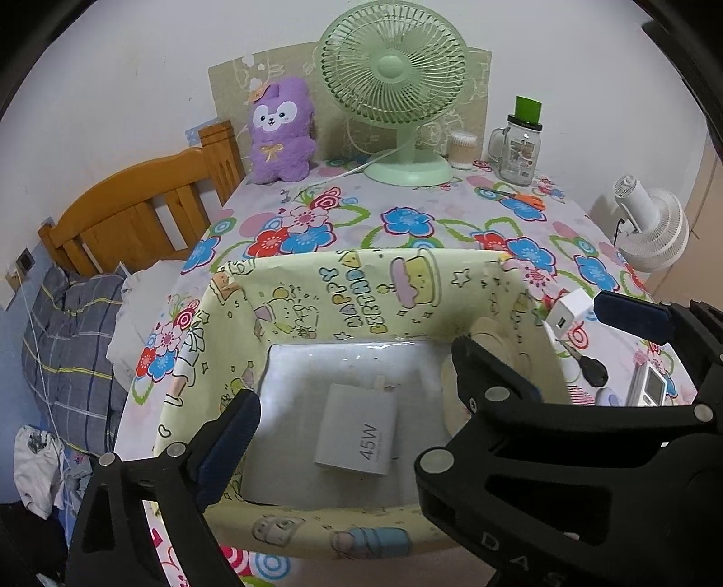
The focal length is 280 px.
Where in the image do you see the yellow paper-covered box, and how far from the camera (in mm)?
(344, 289), 182 mm

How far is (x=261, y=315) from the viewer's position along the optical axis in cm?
20.0

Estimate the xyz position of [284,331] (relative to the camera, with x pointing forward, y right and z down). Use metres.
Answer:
(0.212, -0.063, 0.012)

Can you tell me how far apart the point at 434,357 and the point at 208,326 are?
16.7 cm

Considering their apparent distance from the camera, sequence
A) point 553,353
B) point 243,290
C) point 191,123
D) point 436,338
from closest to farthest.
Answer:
point 553,353 → point 243,290 → point 436,338 → point 191,123

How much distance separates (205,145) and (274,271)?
517 mm

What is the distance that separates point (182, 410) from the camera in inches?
4.37

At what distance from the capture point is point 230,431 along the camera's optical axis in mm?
82

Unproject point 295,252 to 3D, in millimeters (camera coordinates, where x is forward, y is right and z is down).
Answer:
(330, -85, -78)

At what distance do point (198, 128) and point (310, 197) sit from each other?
1.209 feet

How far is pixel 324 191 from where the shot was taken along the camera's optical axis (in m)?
0.435

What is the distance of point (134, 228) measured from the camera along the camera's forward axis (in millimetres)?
570

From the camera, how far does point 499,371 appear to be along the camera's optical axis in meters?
0.077

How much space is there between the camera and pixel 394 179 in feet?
1.431

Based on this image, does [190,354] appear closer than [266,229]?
Yes

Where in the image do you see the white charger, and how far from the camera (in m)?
(355, 431), 0.161 m

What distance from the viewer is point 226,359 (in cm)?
16.0

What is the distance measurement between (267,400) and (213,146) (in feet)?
1.796

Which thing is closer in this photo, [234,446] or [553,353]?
[234,446]
